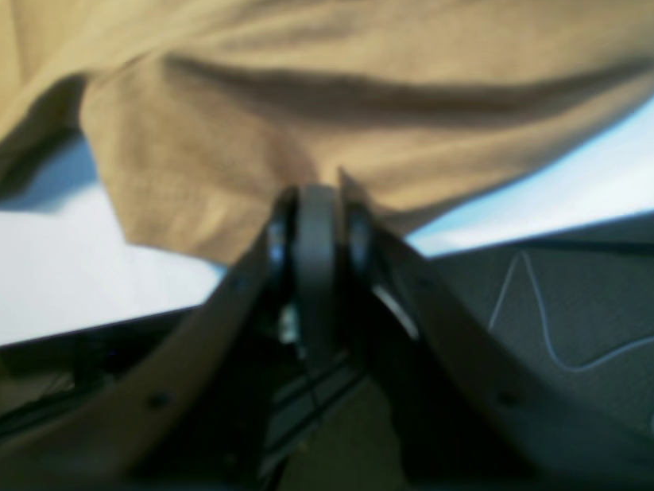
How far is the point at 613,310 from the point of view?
70.2cm

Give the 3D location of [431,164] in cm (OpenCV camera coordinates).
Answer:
(2.6, -2.0, 10.6)

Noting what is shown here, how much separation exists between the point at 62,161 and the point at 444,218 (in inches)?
6.21

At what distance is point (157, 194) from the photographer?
12.8cm

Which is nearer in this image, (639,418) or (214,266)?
(214,266)

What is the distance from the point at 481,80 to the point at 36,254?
0.188 metres

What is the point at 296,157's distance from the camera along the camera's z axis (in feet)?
0.397

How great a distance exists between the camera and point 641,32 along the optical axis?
0.290ft

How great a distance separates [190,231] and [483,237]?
8.1 centimetres

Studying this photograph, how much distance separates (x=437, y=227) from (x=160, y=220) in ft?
0.260

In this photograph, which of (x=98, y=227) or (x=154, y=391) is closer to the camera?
(x=154, y=391)

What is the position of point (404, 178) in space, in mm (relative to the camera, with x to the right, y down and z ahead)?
(19, -17, 108)

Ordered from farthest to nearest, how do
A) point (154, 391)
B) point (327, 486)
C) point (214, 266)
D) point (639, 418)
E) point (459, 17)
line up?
point (327, 486) → point (639, 418) → point (214, 266) → point (459, 17) → point (154, 391)

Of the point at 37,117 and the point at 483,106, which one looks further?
the point at 37,117

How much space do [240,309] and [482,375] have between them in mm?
41

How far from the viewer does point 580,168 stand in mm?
98

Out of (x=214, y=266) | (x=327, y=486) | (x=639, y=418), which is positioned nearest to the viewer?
(x=214, y=266)

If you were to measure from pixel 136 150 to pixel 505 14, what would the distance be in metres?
0.105

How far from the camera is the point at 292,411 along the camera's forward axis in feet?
1.426

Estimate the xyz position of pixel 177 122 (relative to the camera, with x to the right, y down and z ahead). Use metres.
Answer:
(-0.044, -0.036, 0.127)

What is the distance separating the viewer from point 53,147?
7.14 inches

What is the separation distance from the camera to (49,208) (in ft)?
0.601

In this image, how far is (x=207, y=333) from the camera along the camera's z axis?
0.072 metres
